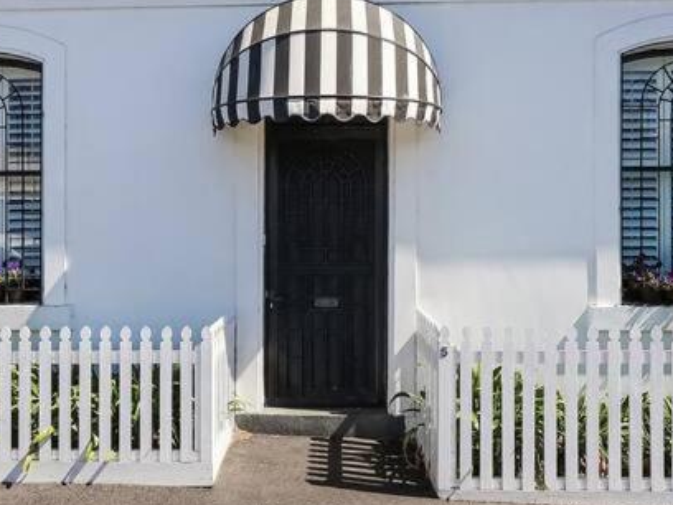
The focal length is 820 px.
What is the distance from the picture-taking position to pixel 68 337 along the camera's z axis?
5.64m

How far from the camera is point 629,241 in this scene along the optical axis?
7.38 metres

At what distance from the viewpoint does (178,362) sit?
20.3 ft

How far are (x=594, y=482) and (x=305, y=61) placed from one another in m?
3.58

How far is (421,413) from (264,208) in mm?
2108

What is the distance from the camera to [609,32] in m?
7.01

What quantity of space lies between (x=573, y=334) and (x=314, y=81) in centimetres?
306

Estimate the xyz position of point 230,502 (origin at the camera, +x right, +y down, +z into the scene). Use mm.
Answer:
(-715, 1623, 5602)

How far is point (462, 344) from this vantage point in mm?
5819

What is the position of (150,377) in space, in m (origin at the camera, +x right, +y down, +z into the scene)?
(-1.29, 0.84, 5.73)

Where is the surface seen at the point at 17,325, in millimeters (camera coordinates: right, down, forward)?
(-2778, 619, 7101)

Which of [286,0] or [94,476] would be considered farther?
[286,0]

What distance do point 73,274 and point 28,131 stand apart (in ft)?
4.61

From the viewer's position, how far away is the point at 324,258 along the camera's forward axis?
7.21 meters

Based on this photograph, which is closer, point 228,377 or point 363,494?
point 363,494

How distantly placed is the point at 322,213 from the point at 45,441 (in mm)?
2864

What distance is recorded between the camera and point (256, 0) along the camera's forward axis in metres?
6.99

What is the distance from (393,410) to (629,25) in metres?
3.82

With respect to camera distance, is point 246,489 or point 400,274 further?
point 400,274

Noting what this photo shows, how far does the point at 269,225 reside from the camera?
711 cm

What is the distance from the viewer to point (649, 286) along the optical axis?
718cm
